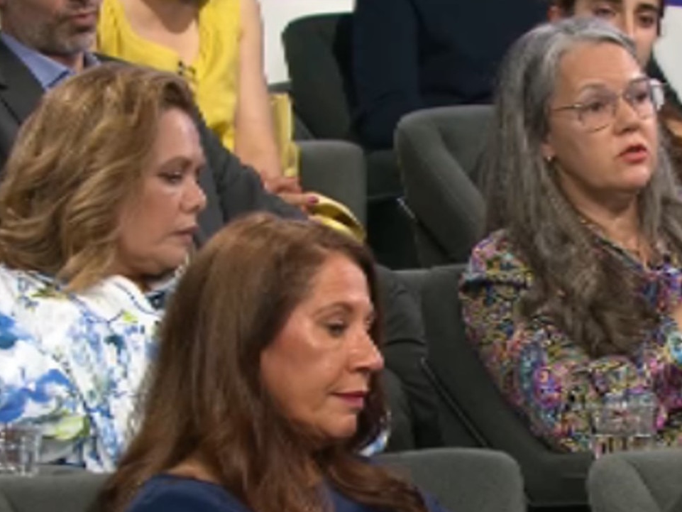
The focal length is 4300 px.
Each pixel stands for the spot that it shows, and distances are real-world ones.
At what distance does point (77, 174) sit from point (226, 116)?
255 centimetres

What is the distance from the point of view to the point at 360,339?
15.5 ft

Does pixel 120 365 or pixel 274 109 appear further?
pixel 274 109

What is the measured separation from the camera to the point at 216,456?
442 cm

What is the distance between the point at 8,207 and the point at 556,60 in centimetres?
141

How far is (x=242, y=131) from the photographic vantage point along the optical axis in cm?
843

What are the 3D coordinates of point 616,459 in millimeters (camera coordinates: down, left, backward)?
(245, -332, -5181)

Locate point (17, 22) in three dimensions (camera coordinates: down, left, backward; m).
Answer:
(-0.40, 0.55, -7.33)

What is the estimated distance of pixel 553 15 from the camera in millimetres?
8989

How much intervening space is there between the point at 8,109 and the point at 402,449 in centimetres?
91

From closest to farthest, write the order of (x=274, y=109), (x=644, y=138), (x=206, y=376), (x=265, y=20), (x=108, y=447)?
(x=206, y=376), (x=108, y=447), (x=644, y=138), (x=274, y=109), (x=265, y=20)

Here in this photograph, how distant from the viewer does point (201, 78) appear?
27.2 ft

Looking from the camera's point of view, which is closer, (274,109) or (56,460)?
(56,460)

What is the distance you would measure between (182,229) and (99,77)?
24cm

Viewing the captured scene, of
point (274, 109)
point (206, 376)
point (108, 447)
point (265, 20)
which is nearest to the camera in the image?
point (206, 376)

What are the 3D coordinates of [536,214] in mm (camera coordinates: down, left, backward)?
(-66, -308, -6751)

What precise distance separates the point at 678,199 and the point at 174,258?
1.34m

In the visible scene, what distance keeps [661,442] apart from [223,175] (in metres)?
1.26

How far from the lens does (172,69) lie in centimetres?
821

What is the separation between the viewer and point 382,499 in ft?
15.4

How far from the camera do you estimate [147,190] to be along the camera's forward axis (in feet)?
19.4

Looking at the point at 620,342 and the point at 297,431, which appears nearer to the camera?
the point at 297,431

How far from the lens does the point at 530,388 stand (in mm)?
6412
